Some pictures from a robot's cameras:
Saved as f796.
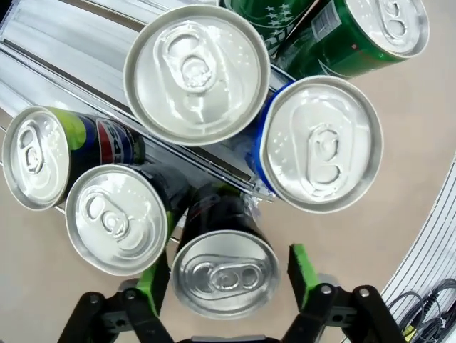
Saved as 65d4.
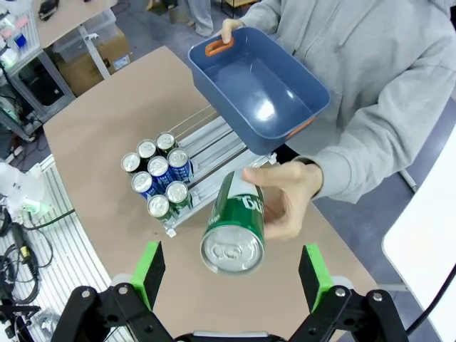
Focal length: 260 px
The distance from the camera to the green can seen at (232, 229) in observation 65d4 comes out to 200mm.
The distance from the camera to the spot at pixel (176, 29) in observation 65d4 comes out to 2168mm.
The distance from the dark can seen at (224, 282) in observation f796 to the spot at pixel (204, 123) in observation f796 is 76mm.
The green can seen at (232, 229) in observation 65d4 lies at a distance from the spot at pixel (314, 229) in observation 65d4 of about 564mm.
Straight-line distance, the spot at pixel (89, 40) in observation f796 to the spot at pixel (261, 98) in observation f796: 214mm.
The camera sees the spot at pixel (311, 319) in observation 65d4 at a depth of 81mm.
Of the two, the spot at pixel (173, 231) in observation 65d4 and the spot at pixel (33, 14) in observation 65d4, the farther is the spot at pixel (33, 14) in observation 65d4.
